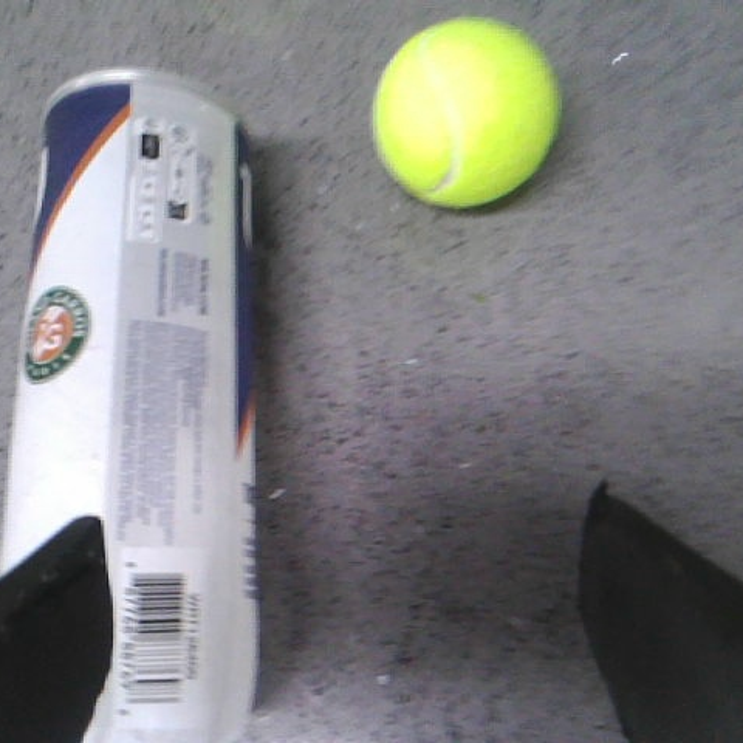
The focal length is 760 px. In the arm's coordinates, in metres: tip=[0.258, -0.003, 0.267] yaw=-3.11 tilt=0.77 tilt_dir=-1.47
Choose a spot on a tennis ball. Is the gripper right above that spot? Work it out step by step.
Tennis ball: pixel (465, 123)
Where the gripper would land: (385, 631)
Error right in the picture: about 0.037 m
Error up in the picture: about 0.158 m
Picture right, in the arm's axes = (cos(yaw), sin(yaw)) = (cos(-3.11), sin(-3.11)) = (-1.000, -0.032)
Picture up, in the arm's axes = (-sin(yaw), cos(yaw)) = (0.032, -1.000)
Move = error right * picture right + error up * picture up = 0.037 * (-1.000, -0.032) + 0.158 * (0.032, -1.000) = (-0.032, -0.159) m
Goal = tip + move = (0.258, -0.003) + (-0.032, -0.159) = (0.226, -0.162) m
Length of the move = sqrt((-0.032)^2 + (-0.159)^2) = 0.162 m
Lined up (within 0.02 m)? 0.162 >= 0.02, so no
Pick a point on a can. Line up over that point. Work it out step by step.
Can: pixel (135, 417)
Where the gripper would land: (385, 631)
Error right in the picture: about -0.066 m
Error up in the picture: about 0.054 m
Picture right, in the arm's axes = (cos(yaw), sin(yaw)) = (cos(-3.11), sin(-3.11)) = (-1.000, -0.032)
Picture up, in the arm's axes = (-sin(yaw), cos(yaw)) = (0.032, -1.000)
Move = error right * picture right + error up * picture up = -0.066 * (-1.000, -0.032) + 0.054 * (0.032, -1.000) = (0.068, -0.052) m
Goal = tip + move = (0.258, -0.003) + (0.068, -0.052) = (0.326, -0.055) m
Length of the move = sqrt(0.068^2 + (-0.052)^2) = 0.086 m
Lined up already (within 0.02 m)? 0.086 >= 0.02, so no
